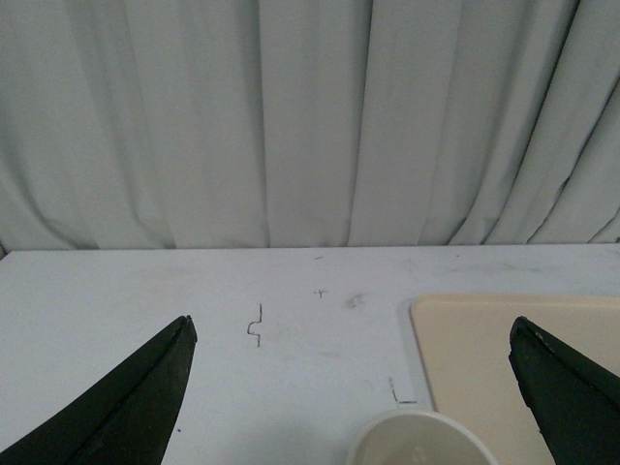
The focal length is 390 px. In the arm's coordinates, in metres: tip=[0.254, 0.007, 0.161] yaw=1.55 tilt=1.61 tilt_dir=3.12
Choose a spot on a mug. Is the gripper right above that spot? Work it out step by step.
Mug: at (423, 441)
Going straight down, the gripper lands: below the picture
Error right in the picture: about 0.076 m
Error up in the picture: about 0.095 m
Picture right, in the arm's axes = (cos(yaw), sin(yaw)) = (cos(1.55), sin(1.55)) = (0.021, 1.000)
Picture up, in the arm's axes = (-sin(yaw), cos(yaw)) = (-1.000, 0.021)
Move = error right * picture right + error up * picture up = 0.076 * (0.021, 1.000) + 0.095 * (-1.000, 0.021) = (-0.093, 0.078) m
New position = tip + move = (0.254, 0.007) + (-0.093, 0.078) = (0.161, 0.085) m
Distance to move = sqrt((-0.093)^2 + 0.078^2) = 0.121 m
Lined up (within 0.02 m)? 0.121 >= 0.02, so no
